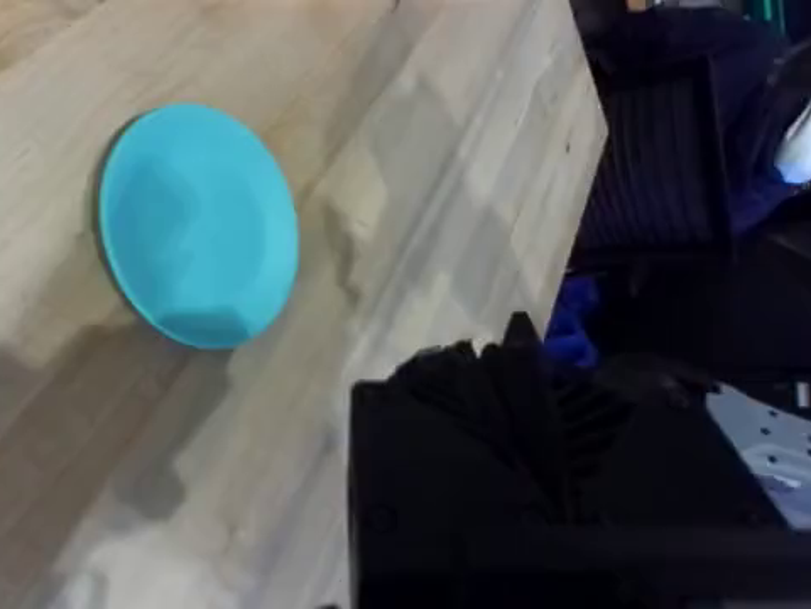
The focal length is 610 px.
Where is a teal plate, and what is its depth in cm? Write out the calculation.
Location: (196, 213)
Opposite edges: (198, 105), (198, 345)
Size in the image = 345 - 105 = 240 px
Physical size ≈ 11.3 cm
Depth = focal length · physical size / size in the image = 610 · 11.3 / 240 = 28.7 cm
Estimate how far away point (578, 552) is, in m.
0.112
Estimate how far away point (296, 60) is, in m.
0.356
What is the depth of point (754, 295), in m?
2.072
